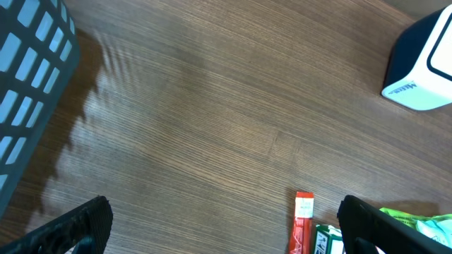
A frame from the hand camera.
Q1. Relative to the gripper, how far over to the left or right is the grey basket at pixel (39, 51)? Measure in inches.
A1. left by 6.2 in

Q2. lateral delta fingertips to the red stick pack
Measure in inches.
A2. right by 3.9 in

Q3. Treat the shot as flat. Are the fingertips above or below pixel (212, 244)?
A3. above

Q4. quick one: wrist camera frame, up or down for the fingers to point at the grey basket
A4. up

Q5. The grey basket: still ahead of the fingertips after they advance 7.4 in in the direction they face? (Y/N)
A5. N

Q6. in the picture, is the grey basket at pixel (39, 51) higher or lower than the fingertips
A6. higher

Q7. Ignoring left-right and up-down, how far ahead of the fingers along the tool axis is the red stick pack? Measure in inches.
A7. 5.5 in

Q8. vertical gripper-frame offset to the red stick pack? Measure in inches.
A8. down by 7.6 in

